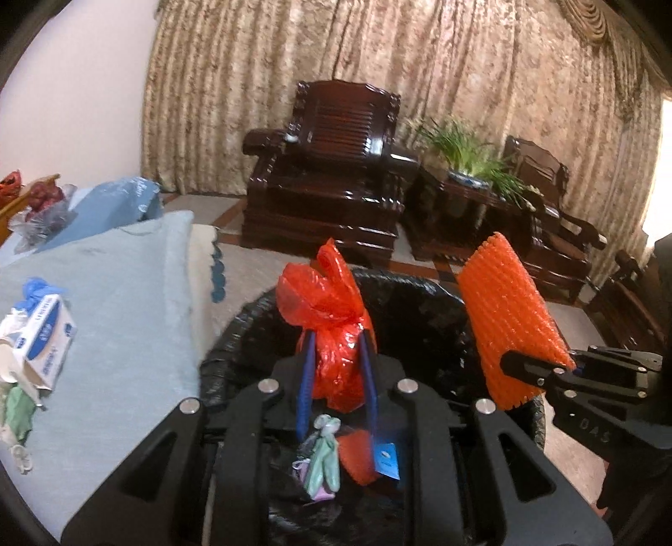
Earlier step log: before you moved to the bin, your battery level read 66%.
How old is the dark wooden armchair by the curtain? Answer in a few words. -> Can't tell from the photo.
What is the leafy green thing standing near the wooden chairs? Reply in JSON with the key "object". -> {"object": "plant"}
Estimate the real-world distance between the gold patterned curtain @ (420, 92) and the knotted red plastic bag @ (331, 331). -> 1.99 metres
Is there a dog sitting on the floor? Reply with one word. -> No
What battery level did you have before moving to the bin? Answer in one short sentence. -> My battery level was 66%.
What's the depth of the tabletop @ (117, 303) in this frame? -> 0.24 metres
